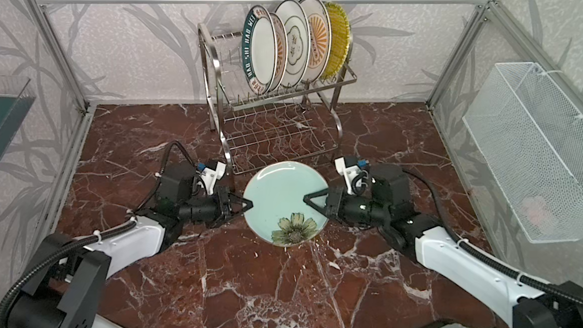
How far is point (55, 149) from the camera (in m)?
1.127
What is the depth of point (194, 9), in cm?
102.6
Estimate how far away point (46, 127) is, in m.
1.078
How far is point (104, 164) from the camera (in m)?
1.078
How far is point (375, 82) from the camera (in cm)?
124.0
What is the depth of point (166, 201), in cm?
71.3
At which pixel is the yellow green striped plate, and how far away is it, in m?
(338, 26), 0.850 m
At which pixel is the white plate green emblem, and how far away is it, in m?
(294, 16), 0.842 m
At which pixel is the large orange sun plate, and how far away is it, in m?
(317, 18), 0.845 m
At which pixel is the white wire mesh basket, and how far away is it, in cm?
(538, 174), 81.5 cm
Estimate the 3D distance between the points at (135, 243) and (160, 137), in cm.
60.5
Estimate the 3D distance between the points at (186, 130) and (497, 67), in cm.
83.5
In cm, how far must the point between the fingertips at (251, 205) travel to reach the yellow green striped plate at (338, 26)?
45.9
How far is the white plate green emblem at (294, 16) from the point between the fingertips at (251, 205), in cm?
44.3
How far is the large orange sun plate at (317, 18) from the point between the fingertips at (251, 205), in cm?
45.5
